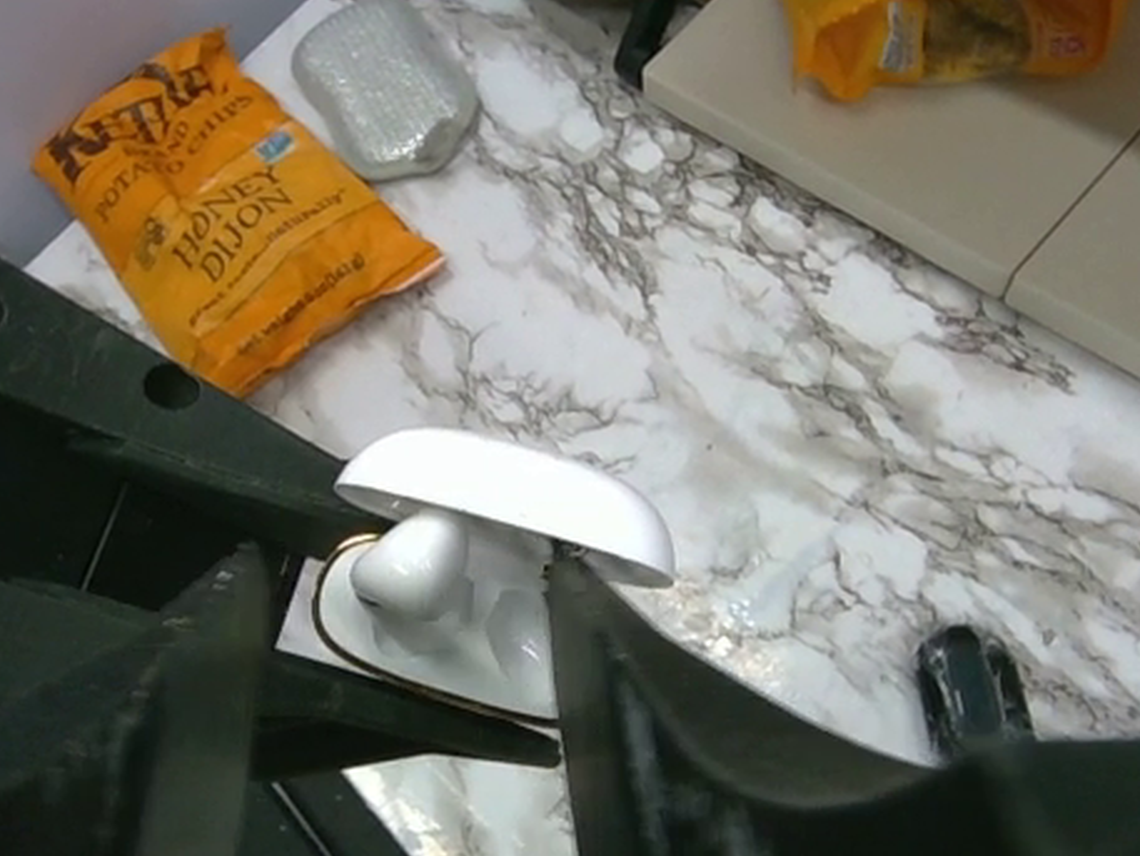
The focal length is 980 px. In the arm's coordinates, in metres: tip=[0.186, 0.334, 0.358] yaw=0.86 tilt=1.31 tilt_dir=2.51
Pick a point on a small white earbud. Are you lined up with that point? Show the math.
Small white earbud: at (415, 567)
Spot straight below the gripper: (405, 576)
Error right in the image ≈ 0.003 m
Error up in the image ≈ -0.001 m
Image right, in the arm's axes = (cos(yaw), sin(yaw)) = (cos(0.86), sin(0.86)) = (0.652, 0.758)
Image up, in the arm's axes = (-sin(yaw), cos(yaw)) = (-0.758, 0.652)
Move = error right × image right + error up × image up = 0.003 × (0.652, 0.758) + (-0.001) × (-0.758, 0.652) = (0.003, 0.002) m
Target = tip + move = (0.186, 0.334) + (0.003, 0.002) = (0.189, 0.336) m
Length of the move = √(0.003² + 0.002²) = 0.004 m
Lined up (within 0.02 m)? 0.004 < 0.02, so yes
